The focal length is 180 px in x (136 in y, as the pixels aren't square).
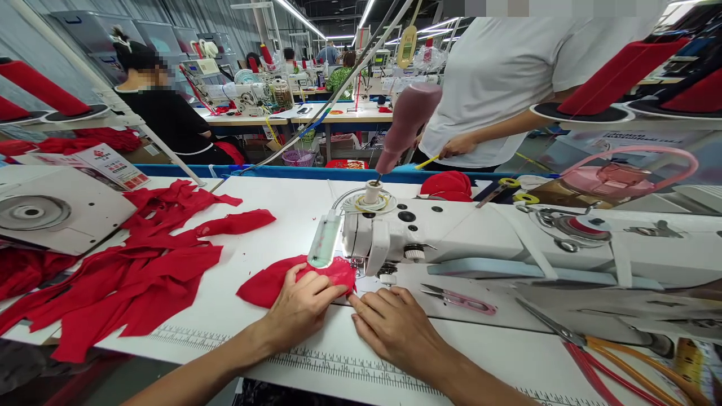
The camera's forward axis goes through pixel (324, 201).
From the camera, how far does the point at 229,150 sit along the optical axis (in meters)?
1.342

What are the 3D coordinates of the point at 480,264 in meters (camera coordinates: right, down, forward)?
(0.129, 0.069, 0.147)

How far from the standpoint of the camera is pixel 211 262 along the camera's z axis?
35.5 cm

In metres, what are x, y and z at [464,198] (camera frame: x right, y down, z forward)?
(0.338, -0.012, 0.427)

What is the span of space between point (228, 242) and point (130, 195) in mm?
447

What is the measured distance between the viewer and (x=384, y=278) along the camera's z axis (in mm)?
213

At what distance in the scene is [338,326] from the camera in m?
0.268

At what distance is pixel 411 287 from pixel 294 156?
1.631 metres

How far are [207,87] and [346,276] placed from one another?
1.642m

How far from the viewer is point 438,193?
0.441m

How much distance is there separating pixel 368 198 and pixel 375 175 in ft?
1.672

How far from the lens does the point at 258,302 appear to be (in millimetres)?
293

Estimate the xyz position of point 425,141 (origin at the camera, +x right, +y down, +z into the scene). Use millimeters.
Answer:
(441, -352, 773)

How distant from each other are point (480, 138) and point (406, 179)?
0.893 feet

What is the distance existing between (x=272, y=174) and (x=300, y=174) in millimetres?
117

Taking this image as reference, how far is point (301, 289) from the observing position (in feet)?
0.855

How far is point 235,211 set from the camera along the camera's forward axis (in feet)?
1.571

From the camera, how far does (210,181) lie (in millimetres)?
640
